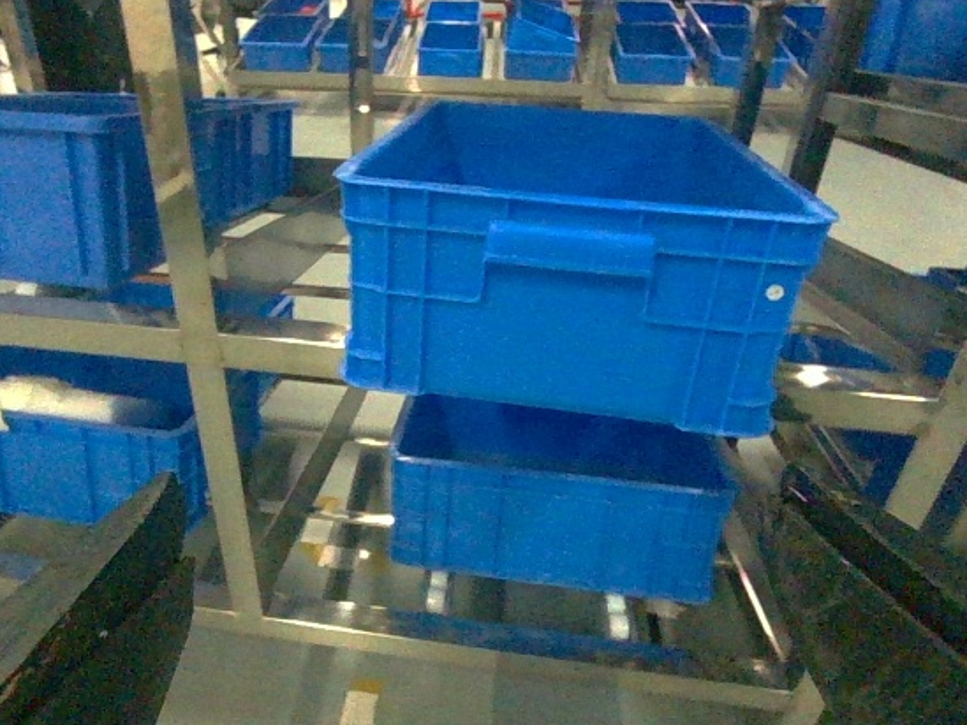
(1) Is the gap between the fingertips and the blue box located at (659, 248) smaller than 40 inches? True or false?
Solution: true
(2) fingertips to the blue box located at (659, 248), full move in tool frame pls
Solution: right by 5.7 inches, down by 4.8 inches, forward by 13.2 inches
